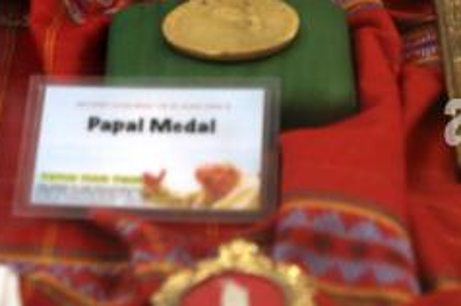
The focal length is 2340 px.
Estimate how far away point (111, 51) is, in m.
0.90
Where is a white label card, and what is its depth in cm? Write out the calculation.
Position in the image: (152, 150)
Edge pixels: (35, 150), (264, 150)
Apparent span = 264 - 35 = 229 px
Physical span ~ 8.2 cm
Distance from the camera = focal length * physical span / apparent span = 2340 * 8.2 / 229 = 83.8 cm
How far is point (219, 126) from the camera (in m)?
0.85
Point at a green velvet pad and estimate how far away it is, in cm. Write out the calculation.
Position in the image: (293, 64)
Edge pixels: (109, 43), (353, 72)
Apparent span = sqrt((353 - 109)**2 + (72 - 43)**2) = 246 px
Physical span ~ 9.3 cm
Distance from the camera = focal length * physical span / apparent span = 2340 * 9.3 / 246 = 88.5 cm
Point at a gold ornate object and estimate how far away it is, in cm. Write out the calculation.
Position in the image: (237, 285)
Edge pixels: (157, 291), (310, 281)
Apparent span = sqrt((310 - 157)**2 + (291 - 281)**2) = 153 px
Physical span ~ 5.3 cm
Distance from the camera = focal length * physical span / apparent span = 2340 * 5.3 / 153 = 81.1 cm
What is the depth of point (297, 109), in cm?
86.4
